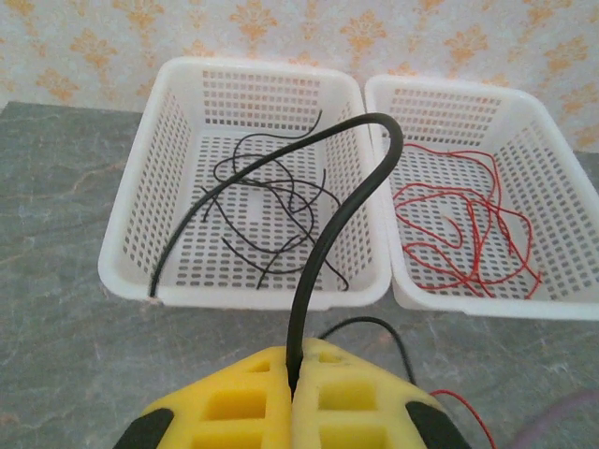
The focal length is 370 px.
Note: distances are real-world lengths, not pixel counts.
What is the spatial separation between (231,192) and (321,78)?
0.203m

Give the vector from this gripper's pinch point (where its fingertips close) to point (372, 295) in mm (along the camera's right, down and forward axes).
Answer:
(68, 28, 236)

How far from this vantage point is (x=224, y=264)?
437mm

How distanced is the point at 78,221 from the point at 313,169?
317 mm

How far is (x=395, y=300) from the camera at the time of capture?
44.4 cm

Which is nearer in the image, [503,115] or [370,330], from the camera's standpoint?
[370,330]

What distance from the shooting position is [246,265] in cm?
44.0

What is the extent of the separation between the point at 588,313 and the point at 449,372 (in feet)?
0.475

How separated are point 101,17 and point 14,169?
0.758ft

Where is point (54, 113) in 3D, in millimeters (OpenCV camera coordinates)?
(-365, -170, 553)

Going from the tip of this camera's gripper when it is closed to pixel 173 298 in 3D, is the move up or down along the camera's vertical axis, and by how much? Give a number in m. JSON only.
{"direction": "down", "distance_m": 0.027}

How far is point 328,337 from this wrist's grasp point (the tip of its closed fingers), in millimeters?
331

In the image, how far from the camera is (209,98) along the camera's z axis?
526mm

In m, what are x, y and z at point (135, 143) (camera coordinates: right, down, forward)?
(-0.173, -0.088, 0.396)

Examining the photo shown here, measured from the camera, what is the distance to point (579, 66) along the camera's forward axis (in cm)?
51.6

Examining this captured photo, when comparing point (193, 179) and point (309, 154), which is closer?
point (193, 179)

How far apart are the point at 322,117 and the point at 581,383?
1.518ft

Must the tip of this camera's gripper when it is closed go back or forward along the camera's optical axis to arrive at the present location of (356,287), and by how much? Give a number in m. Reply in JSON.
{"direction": "forward", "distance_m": 0.285}

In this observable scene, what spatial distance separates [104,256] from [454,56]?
0.501 meters

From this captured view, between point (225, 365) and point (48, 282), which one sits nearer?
point (225, 365)

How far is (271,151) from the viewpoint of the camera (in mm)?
549

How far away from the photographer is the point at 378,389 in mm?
69

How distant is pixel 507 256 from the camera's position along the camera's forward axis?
0.490 metres

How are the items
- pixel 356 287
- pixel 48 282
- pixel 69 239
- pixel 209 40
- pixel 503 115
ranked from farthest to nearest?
1. pixel 503 115
2. pixel 209 40
3. pixel 69 239
4. pixel 48 282
5. pixel 356 287

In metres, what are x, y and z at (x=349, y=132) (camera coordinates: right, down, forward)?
(0.071, -0.122, 0.481)

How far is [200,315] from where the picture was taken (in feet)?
1.337

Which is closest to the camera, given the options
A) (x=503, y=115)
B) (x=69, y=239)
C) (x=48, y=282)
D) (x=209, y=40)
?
(x=48, y=282)
